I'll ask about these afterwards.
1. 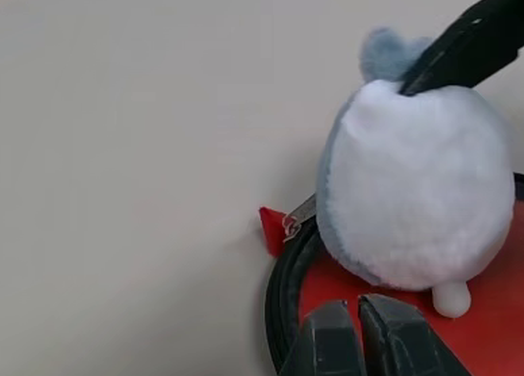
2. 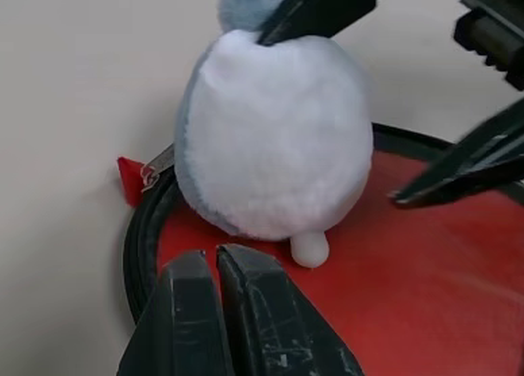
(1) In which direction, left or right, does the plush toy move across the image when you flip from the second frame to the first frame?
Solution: right
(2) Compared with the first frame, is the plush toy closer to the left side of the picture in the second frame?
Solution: yes
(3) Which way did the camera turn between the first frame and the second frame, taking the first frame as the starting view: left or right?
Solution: right
